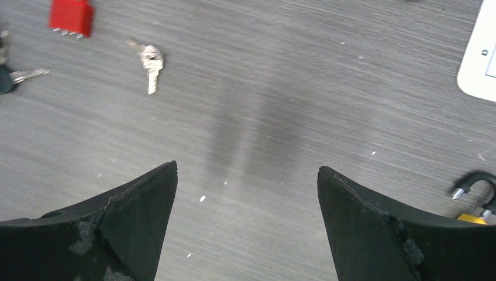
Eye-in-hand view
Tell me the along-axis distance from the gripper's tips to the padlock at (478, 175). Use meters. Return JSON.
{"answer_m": 0.041}
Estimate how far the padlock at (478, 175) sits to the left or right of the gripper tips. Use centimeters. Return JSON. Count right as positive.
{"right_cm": 21.3}
